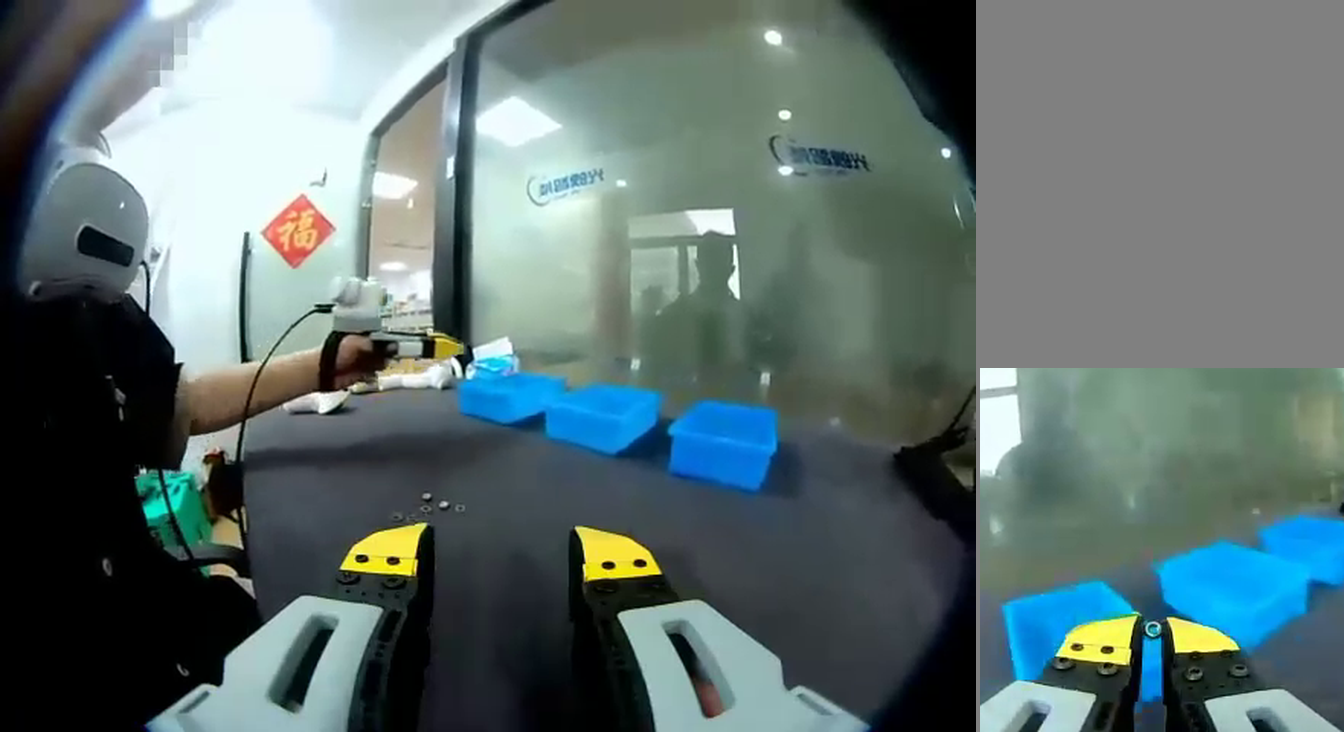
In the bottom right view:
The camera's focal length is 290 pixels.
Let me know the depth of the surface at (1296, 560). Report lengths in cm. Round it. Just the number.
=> 38
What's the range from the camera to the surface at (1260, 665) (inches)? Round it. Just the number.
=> 10
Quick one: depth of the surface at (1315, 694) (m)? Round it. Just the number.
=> 0.19
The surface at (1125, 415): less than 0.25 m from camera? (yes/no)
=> no
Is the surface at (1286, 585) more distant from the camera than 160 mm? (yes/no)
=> yes
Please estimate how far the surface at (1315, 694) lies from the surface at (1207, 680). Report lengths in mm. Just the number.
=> 184
